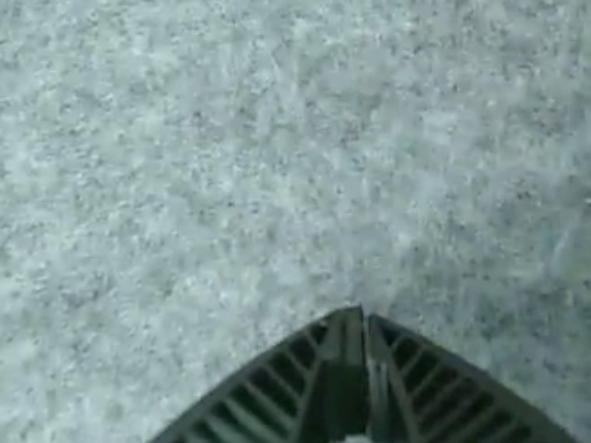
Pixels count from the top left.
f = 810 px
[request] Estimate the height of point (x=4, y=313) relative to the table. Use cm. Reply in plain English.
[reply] Its height is 0.0 centimeters.
